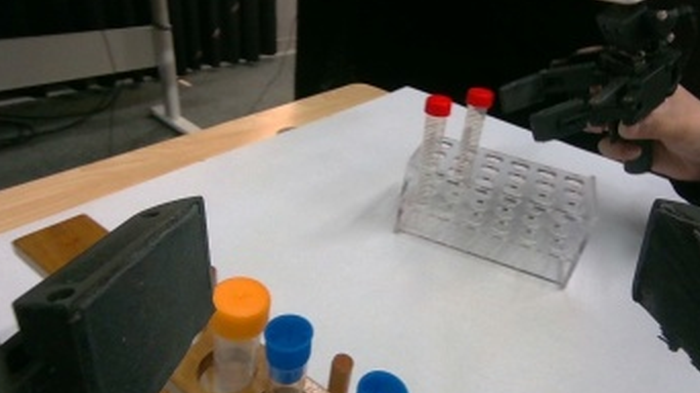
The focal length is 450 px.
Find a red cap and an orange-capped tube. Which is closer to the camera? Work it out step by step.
Red cap: at (439, 103), depth: about 34.5 cm
Orange-capped tube: at (240, 295), depth: about 15.5 cm
Comparison: 15.5 < 34.5
Closer: orange-capped tube
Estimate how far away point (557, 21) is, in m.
1.084
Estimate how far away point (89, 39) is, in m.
1.494
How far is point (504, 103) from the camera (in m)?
0.416
